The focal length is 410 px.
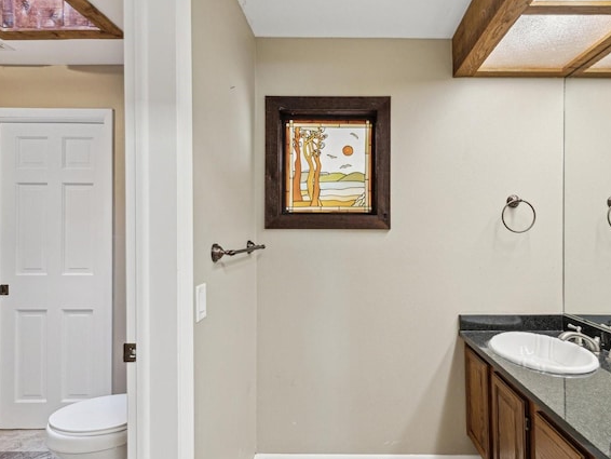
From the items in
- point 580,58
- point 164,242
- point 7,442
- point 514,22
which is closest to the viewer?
point 164,242

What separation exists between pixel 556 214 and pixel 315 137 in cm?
150

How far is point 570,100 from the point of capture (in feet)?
7.70

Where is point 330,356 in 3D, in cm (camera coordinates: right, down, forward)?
(16, 77, 245)

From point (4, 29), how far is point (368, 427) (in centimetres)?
309

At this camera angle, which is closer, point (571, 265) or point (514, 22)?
point (514, 22)

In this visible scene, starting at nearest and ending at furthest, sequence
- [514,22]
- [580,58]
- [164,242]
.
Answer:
[164,242]
[514,22]
[580,58]

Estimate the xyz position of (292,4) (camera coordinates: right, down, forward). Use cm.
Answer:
(-7, -115, 214)

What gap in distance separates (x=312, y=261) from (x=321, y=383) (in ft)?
2.43

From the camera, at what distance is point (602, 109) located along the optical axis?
7.03ft

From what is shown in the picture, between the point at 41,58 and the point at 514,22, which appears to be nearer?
the point at 514,22

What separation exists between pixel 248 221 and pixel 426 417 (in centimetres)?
157

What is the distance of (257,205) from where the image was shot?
2.47 m

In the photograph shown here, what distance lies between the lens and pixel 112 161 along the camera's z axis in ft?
9.35

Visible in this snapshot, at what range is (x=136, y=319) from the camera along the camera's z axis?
128 cm

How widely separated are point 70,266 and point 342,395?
2.06 m

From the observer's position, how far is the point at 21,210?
2.90 metres

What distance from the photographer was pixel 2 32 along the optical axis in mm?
2387

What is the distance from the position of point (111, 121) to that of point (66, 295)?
125 centimetres

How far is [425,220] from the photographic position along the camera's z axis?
7.98ft

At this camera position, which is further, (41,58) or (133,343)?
(41,58)

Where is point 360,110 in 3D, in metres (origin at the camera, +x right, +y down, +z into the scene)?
(0.33, -0.71, 2.45)

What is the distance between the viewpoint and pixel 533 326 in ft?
7.75
